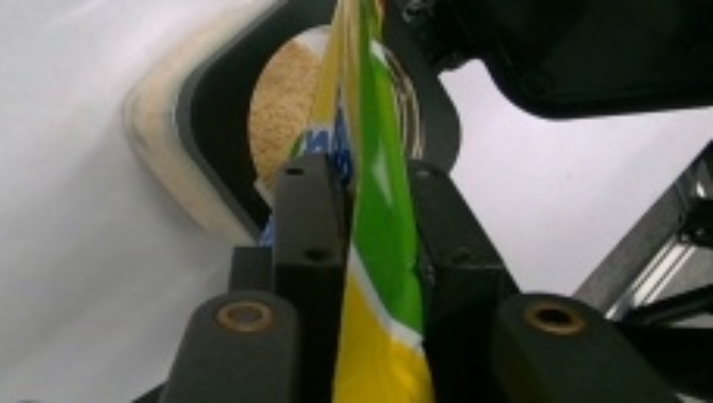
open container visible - Yes
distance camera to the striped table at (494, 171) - No striped table in view
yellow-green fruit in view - No
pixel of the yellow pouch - (370, 345)
